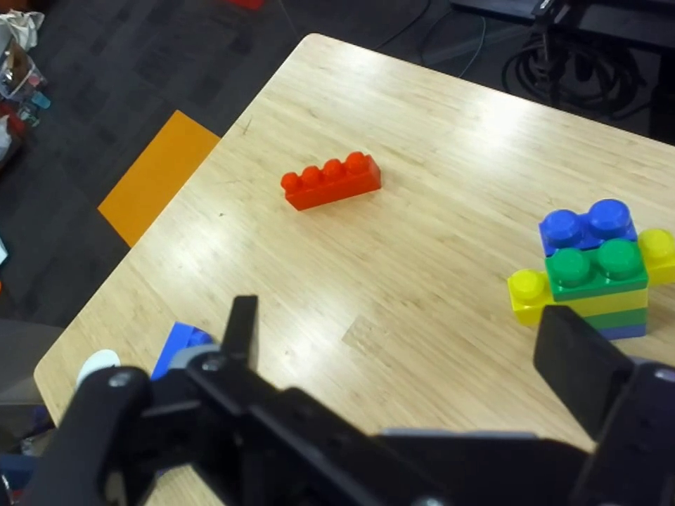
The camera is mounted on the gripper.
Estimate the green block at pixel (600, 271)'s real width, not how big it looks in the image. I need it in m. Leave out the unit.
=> 0.034
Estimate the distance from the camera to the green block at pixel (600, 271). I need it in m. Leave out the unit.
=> 0.380
